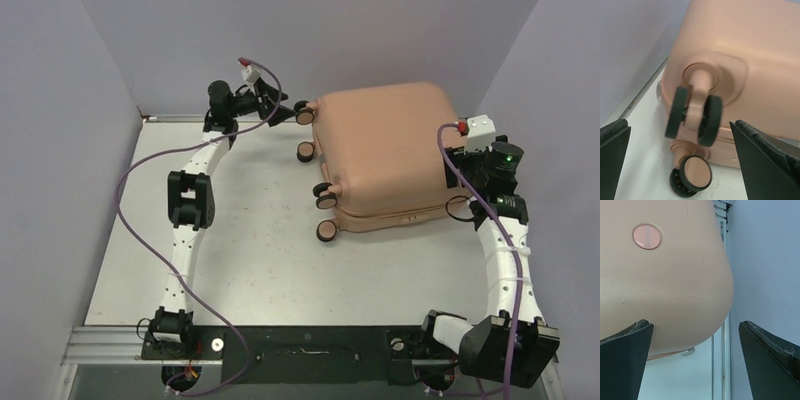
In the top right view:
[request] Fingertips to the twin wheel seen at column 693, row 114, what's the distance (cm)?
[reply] 3.1
